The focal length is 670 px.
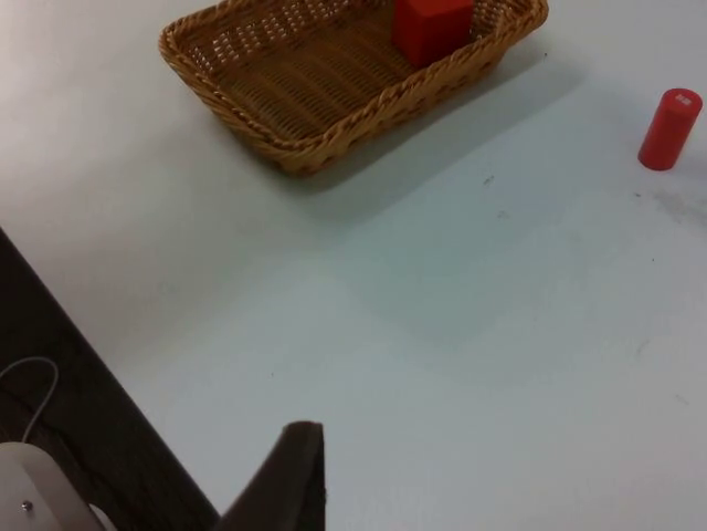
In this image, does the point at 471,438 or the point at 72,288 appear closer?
the point at 471,438

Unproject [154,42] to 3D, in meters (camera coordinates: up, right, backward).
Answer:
(0.234, -0.192, -0.658)

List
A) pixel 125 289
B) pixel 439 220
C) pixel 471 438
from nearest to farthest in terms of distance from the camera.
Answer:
1. pixel 471 438
2. pixel 125 289
3. pixel 439 220

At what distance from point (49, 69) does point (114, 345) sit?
329 millimetres

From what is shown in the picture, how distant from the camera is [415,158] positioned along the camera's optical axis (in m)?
0.556

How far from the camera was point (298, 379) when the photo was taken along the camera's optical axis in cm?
43.4

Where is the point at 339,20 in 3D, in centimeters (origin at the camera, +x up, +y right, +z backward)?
(25.0, -1.2, -64.1)

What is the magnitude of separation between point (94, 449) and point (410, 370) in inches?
37.41

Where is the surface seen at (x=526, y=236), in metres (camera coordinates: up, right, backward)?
(0.036, 0.130, -0.504)

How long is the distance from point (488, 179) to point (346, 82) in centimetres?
15.6

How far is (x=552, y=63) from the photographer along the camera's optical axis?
2.063 ft

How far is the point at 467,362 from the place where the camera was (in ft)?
1.442

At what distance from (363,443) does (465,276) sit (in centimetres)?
14.6

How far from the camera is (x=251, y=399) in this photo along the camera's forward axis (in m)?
0.426

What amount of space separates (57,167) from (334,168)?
226 millimetres

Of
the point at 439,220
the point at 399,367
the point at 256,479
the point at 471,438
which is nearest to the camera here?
the point at 256,479

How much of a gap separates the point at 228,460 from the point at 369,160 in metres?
0.272

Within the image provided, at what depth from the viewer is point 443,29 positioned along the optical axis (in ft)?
1.875

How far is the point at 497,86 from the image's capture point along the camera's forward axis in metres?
0.610

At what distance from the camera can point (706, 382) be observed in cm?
42.9

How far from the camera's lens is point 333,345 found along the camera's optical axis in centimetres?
44.9

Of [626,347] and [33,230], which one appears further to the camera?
[33,230]

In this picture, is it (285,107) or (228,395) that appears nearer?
(228,395)
